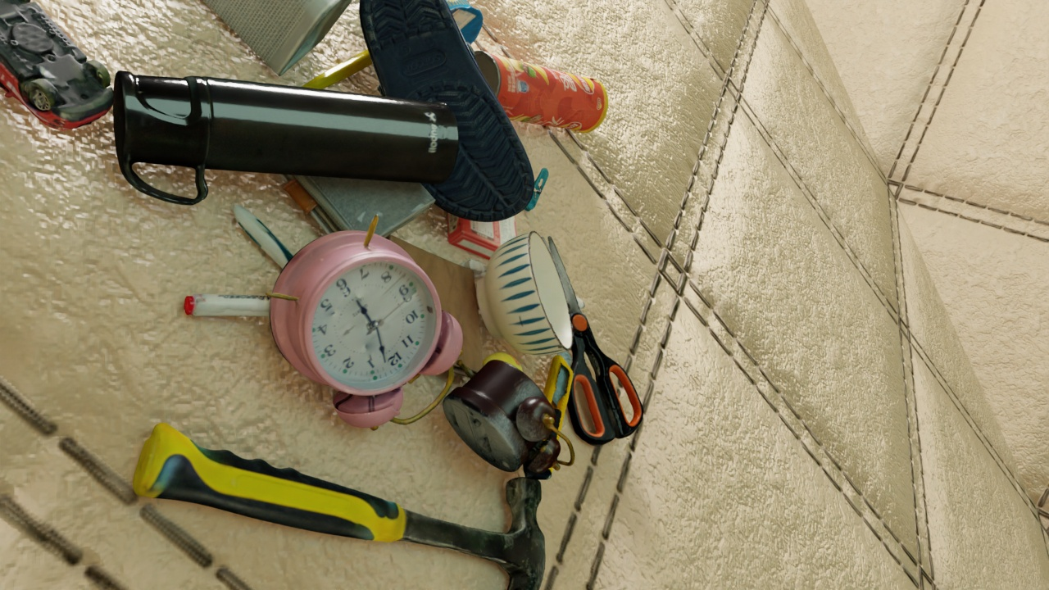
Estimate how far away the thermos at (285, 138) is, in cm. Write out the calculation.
Edge pixels: (113, 135), (457, 155)
True span across the view ≈ 26.1 cm
Span in pixels = sqrt((457 - 113)^2 + (155 - 135)^2) = 345 px
Focal length ≈ 750 px
Depth = focal length * true span / span in pixels = 750 * 26.1 / 345 = 56.7 cm
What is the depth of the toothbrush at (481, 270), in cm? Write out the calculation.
Edge pixels: (462, 263), (582, 307)
True span across the view ≈ 13.2 cm
Span in pixels = sqrt((582 - 462)^2 + (307 - 263)^2) = 128 px
Depth = focal length * true span / span in pixels = 750 * 13.2 / 128 = 77.3 cm
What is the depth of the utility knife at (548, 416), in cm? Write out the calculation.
Edge pixels: (555, 355), (557, 469)
True span across the view ≈ 10.5 cm
Span in pixels = sqrt((557 - 555)^2 + (469 - 355)^2) = 114 px
Depth = focal length * true span / span in pixels = 750 * 10.5 / 114 = 69.1 cm
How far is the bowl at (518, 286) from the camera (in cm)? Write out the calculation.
Edge pixels: (532, 231), (532, 355)
True span across the view ≈ 11.6 cm
Span in pixels = 355 - 231 = 124 px
Depth = focal length * true span / span in pixels = 750 * 11.6 / 124 = 70.2 cm
